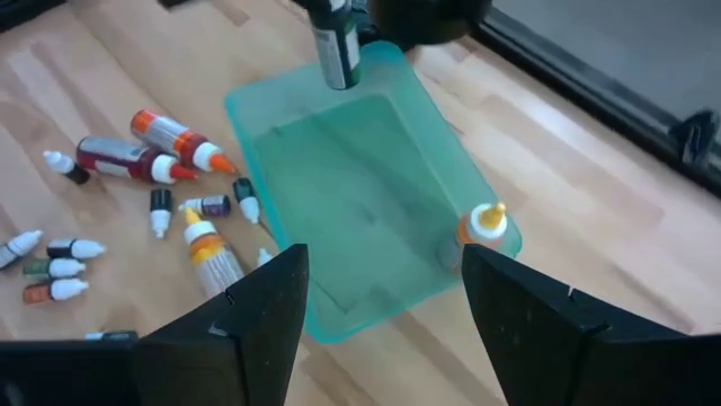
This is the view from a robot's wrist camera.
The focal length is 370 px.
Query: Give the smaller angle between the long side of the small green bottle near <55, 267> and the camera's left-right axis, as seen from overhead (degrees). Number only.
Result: 4
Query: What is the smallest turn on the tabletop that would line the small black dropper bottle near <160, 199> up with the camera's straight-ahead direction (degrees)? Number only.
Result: 12
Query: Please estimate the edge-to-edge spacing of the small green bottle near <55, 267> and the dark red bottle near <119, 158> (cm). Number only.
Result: 8.5
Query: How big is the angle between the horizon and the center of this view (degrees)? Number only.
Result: 65
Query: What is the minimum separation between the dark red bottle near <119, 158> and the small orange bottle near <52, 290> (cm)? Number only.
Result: 10.1
